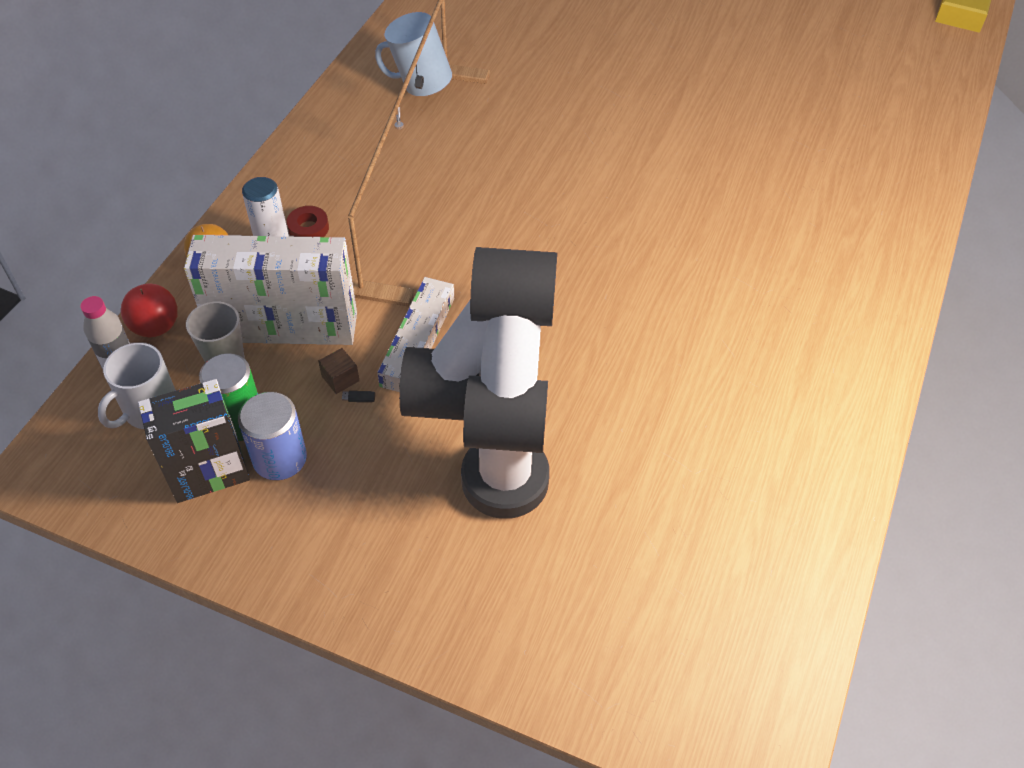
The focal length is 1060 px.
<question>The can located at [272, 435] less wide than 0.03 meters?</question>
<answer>no</answer>
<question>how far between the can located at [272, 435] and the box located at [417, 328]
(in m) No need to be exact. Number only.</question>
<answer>0.3</answer>
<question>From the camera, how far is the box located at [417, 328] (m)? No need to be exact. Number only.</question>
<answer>1.6</answer>
